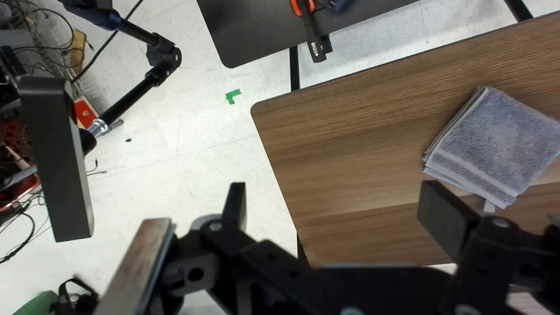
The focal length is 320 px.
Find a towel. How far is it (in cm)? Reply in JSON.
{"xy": [498, 144], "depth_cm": 55.3}
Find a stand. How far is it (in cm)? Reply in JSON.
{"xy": [57, 162], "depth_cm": 30.3}
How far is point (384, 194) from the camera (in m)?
0.675
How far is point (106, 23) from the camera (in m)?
0.380
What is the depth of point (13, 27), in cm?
157.3
